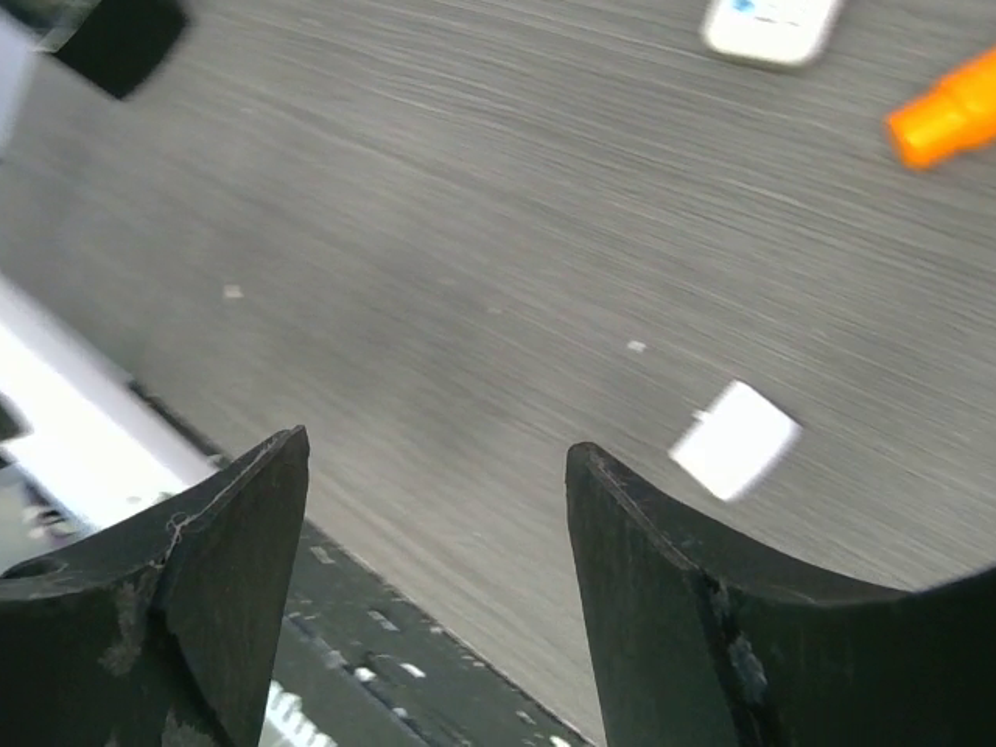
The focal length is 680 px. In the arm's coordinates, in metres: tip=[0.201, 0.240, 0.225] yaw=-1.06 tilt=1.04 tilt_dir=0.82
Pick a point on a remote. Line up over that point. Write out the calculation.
Remote: pixel (17, 366)
Spot straight below the gripper: (636, 443)
Error right in the image ≈ -0.121 m
Error up in the image ≈ 0.021 m
Image right, in the arm's axes = (cos(yaw), sin(yaw)) = (cos(-1.06), sin(-1.06)) = (0.489, -0.872)
Image up, in the arm's axes = (-sin(yaw), cos(yaw)) = (0.872, 0.489)
Move = error right × image right + error up × image up = -0.121 × (0.489, -0.872) + 0.021 × (0.872, 0.489) = (-0.041, 0.116) m
New position = tip + move = (0.201, 0.240) + (-0.041, 0.116) = (0.160, 0.356) m
Distance to move = √((-0.041)² + 0.116²) = 0.123 m
Lined up before moving (within 0.02 m)? 0.123 ≥ 0.02, so no
